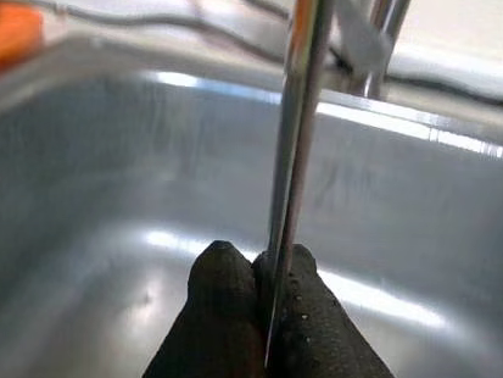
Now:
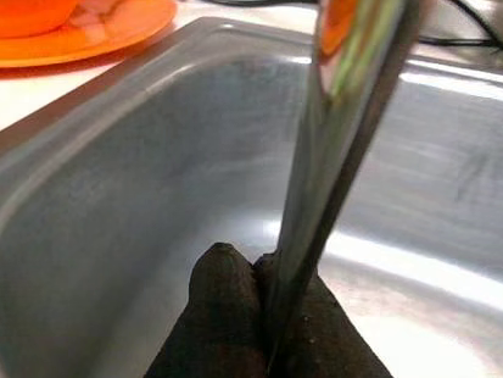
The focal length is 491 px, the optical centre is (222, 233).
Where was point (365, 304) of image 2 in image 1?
hidden
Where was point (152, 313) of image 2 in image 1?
[19, 324]
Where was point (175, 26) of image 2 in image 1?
[45, 40]
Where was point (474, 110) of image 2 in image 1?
[322, 126]
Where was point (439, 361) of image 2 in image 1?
hidden
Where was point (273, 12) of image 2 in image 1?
[147, 30]
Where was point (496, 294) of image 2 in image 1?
[354, 292]
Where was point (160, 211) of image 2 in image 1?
[24, 222]
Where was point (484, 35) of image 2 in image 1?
[336, 59]
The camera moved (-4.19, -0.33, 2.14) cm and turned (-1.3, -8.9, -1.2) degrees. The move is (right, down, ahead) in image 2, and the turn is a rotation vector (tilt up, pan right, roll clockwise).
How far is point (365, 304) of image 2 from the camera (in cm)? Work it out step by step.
Match in image 1: hidden, so can't triangulate
Depth by eye ~ 42.8 cm
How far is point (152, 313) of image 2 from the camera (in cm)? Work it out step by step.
Match in image 1: (19, 324)
Lens distortion: small
With the camera's turn undone = (19, 324) rotated by (1.3, 8.9, 1.2) degrees = (103, 305)
Disparity in x = 103 - 152 = -49 px
Pixels from centre = 103 - 222 = -119 px
Depth = (focal length * move right - pixels from centre * move ahead) / disparity = (491 * (-4.19) - (-119) * 2.14) / (-49) = (-2057.29 - (-254.66)) / (-49) = -1802.63 / (-49) = 36.8 cm
